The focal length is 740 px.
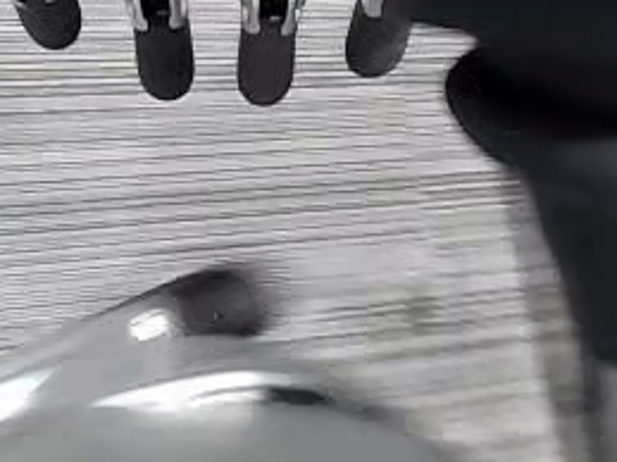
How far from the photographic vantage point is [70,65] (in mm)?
583

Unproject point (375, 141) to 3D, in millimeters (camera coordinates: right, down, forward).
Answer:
(58, -80, 665)

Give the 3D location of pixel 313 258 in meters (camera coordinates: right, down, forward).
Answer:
(0.002, 0.023, 0.631)

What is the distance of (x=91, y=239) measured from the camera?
0.570 meters

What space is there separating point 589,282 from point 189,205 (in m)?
0.533

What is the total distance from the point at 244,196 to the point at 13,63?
0.709ft

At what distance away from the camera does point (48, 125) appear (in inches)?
22.40

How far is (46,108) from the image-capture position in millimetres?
570

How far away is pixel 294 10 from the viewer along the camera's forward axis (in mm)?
155

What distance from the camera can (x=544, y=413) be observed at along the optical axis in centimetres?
68.9

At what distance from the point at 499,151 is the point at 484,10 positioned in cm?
1.5

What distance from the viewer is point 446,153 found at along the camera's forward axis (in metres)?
0.689

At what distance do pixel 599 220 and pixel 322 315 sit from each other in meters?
0.560

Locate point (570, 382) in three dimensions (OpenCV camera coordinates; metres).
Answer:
(0.228, 0.132, 0.702)

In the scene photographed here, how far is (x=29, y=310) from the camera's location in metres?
0.547

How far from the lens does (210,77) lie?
2.037ft
